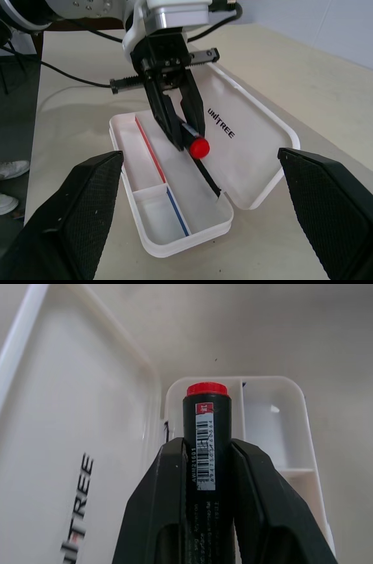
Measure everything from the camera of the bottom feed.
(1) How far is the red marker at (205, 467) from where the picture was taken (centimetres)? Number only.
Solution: 8.4
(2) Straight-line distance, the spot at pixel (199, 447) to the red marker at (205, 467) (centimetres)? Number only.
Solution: 0.7
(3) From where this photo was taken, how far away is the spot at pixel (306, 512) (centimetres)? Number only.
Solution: 5.9
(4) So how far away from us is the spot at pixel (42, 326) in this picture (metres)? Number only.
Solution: 0.111
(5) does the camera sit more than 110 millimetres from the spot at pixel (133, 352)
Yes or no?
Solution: Yes.
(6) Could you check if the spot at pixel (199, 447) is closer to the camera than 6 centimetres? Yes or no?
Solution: No.
